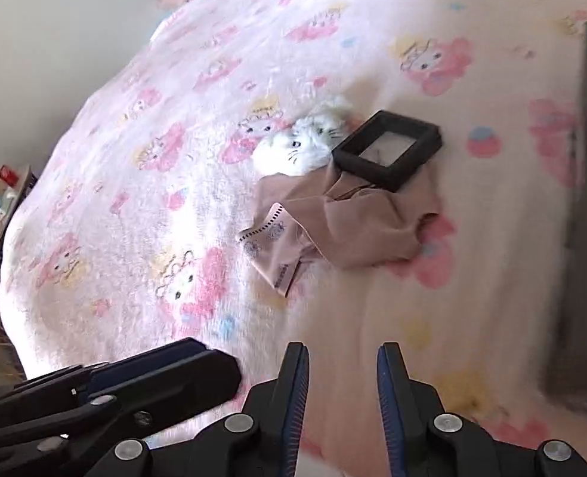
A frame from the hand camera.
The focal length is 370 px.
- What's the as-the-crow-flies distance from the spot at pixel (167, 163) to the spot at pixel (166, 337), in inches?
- about 8.4 inches
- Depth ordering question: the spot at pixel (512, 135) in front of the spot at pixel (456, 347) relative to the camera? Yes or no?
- no
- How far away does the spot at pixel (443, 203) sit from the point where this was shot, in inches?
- about 9.7 inches
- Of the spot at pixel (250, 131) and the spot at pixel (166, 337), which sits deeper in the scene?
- the spot at pixel (250, 131)
